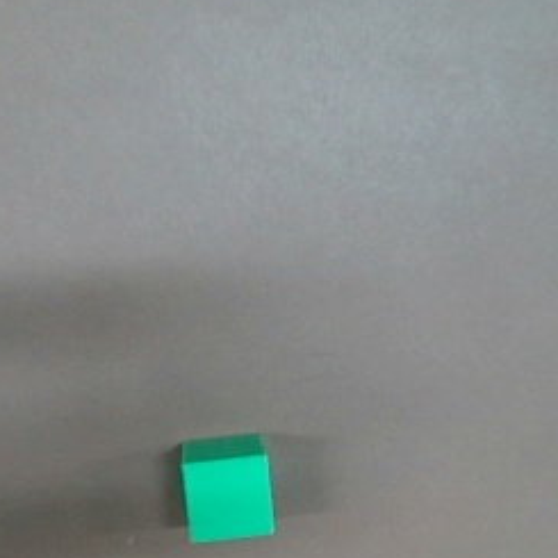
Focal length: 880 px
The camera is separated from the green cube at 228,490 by 36.6 cm.
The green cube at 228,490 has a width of 3.9 cm.
